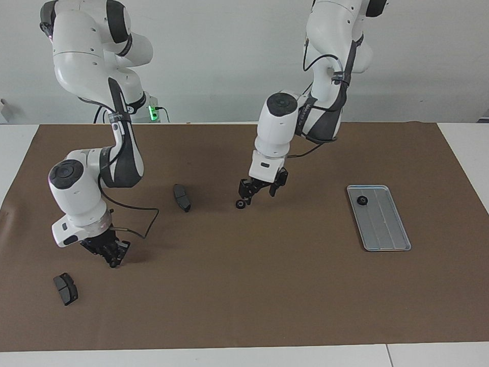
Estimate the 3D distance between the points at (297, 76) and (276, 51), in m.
0.216
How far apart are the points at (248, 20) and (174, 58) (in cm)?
43.6
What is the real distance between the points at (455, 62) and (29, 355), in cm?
232.8
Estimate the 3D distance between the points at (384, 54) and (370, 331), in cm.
152.1
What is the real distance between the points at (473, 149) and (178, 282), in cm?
119.9
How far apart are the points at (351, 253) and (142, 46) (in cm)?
97.3
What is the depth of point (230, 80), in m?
1.830
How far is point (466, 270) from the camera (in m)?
0.916
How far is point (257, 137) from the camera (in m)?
1.208
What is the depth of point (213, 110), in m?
2.007
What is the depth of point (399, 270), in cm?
90.5
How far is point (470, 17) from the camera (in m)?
1.585
